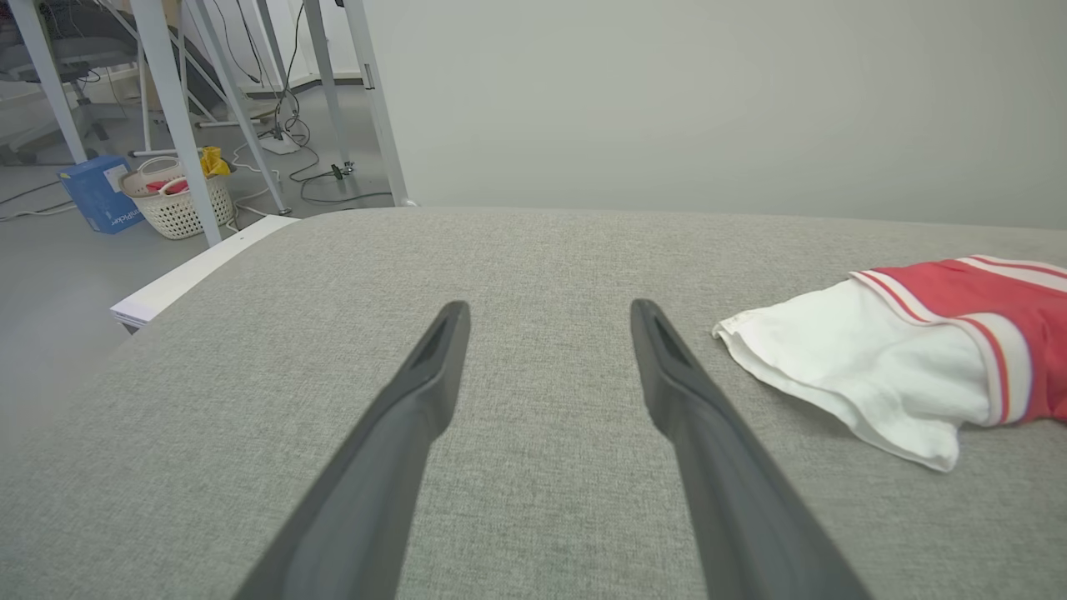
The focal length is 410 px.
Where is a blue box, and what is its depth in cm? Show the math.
Position in the image: (90, 177)
Edges: (90, 160), (115, 231)
Apparent size = √((115 - 90)² + (231 - 160)²) = 75 px
True size ≈ 21.3 cm
Distance = focal length · true size / apparent size = 410 · 21.3 / 75 = 116.4 cm
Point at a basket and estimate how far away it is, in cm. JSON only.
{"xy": [168, 211], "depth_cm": 109.7}
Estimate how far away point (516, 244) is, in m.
0.332
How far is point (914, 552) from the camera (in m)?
0.143
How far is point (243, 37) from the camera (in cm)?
207.3
